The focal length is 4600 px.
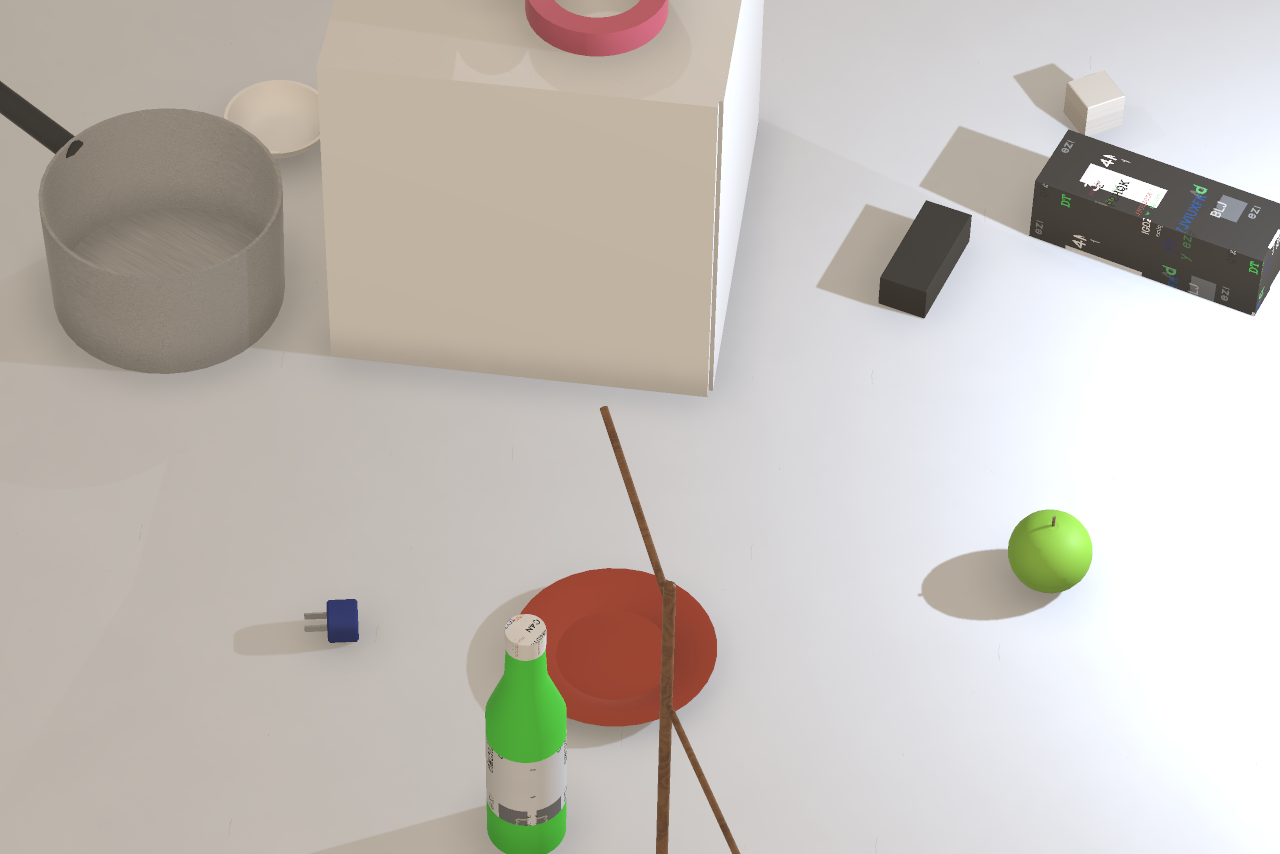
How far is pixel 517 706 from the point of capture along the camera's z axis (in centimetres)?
334.5

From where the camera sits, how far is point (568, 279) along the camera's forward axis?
3.71 metres

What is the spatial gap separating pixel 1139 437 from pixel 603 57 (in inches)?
21.96

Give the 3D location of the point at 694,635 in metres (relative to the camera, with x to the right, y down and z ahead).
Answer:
(0.043, 0.163, 3.596)

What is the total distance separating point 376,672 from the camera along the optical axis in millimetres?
3581

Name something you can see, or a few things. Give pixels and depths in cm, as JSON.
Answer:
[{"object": "pot", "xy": [159, 235], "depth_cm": 389.8}, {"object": "plate", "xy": [620, 645], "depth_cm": 359.8}]

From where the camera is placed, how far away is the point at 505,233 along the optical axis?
3.68 metres

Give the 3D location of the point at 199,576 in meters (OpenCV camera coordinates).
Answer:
(-0.349, 0.119, 3.645)

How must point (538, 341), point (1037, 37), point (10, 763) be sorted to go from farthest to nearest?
point (1037, 37), point (538, 341), point (10, 763)

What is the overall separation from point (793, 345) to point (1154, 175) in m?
0.34

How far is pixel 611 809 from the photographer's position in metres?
3.49

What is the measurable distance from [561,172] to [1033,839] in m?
0.64

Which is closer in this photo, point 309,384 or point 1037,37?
point 309,384

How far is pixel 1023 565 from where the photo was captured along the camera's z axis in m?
3.61

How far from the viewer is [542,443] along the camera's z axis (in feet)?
12.29

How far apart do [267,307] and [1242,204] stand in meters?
0.82

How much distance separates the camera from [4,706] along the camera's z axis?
3.55 metres
